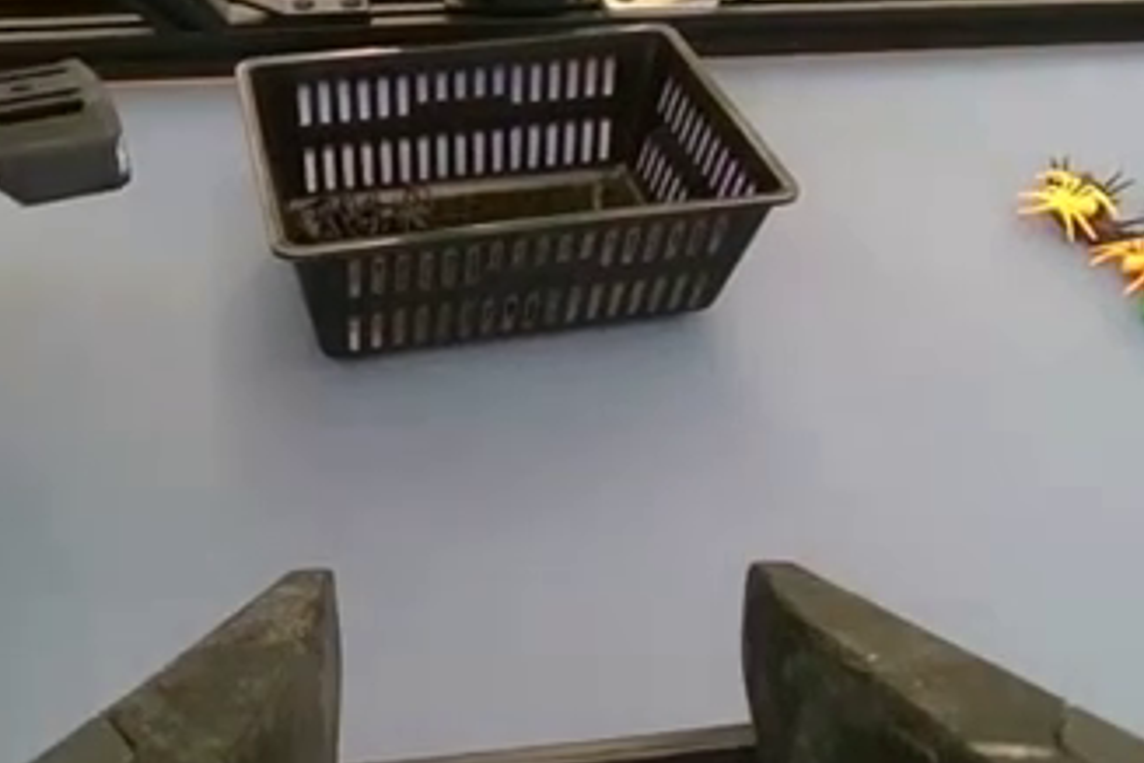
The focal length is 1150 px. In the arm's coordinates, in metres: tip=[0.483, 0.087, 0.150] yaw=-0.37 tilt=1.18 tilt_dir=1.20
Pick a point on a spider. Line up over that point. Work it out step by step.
Spider: pixel (1072, 197)
Spot straight below the gripper: below the image
Offset right in the image ≈ 0.225 m
Offset up in the image ≈ 0.300 m
Image right, in the arm's axes = (cos(yaw), sin(yaw)) = (cos(-0.37), sin(-0.37)) = (0.932, -0.362)
Image up, in the arm's axes = (-sin(yaw), cos(yaw)) = (0.362, 0.932)
Move = offset right · image right + offset up · image up = 0.225 · (0.932, -0.362) + 0.300 · (0.362, 0.932) = (0.318, 0.198) m
Target = tip + move = (0.483, 0.087) + (0.318, 0.198) = (0.801, 0.285) m
Length of the move = √(0.318² + 0.198²) = 0.375 m
Lined up already (within 0.02 m)? 0.375 ≥ 0.02, so no
